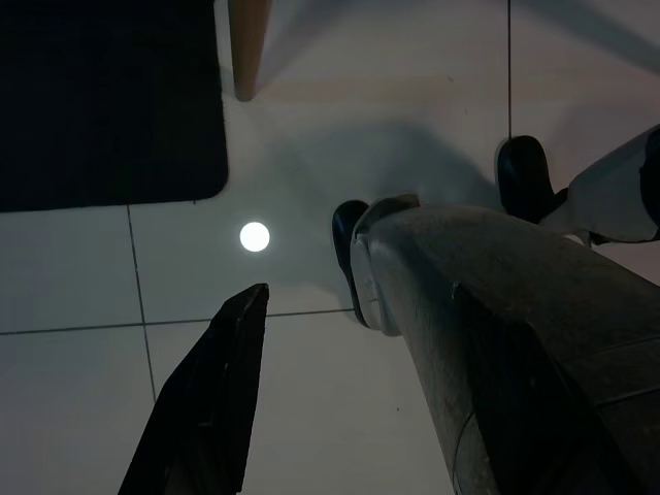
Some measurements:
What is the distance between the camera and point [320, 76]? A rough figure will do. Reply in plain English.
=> Relative to the camera, point [320, 76] sits at a depth of 561 millimetres.
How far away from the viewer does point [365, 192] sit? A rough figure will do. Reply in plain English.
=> The image puts point [365, 192] at a depth of 584 millimetres.
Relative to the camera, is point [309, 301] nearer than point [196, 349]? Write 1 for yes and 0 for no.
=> 0
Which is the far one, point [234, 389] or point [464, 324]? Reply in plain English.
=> Comparing point [234, 389] with point [464, 324], the object at greater depth is point [464, 324].
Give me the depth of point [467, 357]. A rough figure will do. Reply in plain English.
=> Point [467, 357] lies at roughly 101 millimetres from the camera.
